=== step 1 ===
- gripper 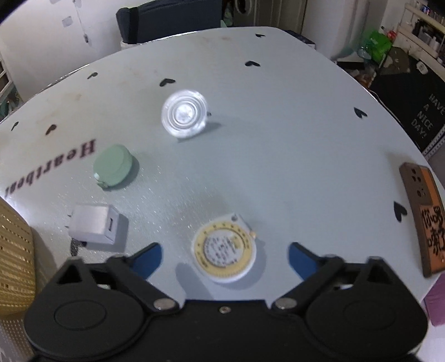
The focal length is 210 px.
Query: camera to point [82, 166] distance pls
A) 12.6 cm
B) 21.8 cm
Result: B
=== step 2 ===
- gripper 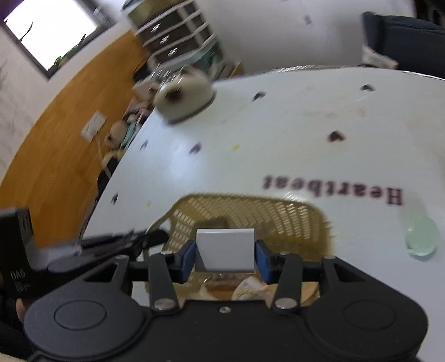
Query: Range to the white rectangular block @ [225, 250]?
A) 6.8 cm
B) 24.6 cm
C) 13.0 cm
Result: C
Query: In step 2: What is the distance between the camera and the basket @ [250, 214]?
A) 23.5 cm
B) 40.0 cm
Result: A
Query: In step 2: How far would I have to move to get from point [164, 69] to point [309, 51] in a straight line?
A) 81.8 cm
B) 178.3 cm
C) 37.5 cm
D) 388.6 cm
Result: A
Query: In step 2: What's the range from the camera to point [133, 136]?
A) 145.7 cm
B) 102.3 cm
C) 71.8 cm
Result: B
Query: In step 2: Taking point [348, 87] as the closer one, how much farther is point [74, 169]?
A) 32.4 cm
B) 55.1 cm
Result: B
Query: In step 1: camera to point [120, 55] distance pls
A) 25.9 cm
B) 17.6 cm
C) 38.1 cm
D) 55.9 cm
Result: C
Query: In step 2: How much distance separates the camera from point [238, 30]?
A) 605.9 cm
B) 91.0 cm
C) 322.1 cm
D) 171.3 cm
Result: B
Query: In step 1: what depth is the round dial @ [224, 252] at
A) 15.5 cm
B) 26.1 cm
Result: A
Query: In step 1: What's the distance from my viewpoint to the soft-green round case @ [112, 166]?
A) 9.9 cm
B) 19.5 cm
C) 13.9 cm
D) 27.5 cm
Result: B
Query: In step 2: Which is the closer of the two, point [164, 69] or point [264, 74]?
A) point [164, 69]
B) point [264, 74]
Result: B
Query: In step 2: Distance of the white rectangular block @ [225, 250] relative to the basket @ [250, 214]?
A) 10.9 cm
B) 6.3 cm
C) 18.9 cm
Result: A
